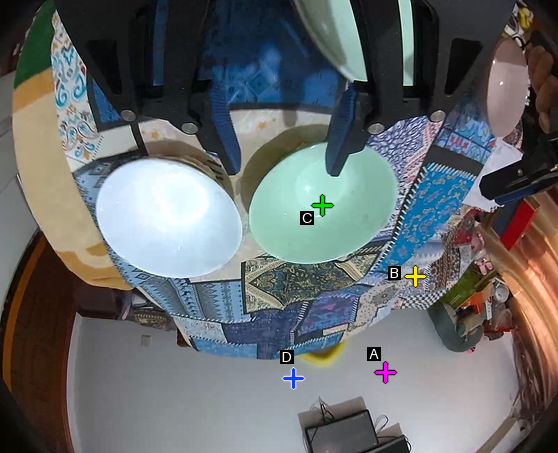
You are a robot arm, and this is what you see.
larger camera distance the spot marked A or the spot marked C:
the spot marked A
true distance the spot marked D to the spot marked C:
1261 mm
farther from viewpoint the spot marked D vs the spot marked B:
the spot marked D
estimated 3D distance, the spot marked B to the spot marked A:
850 mm
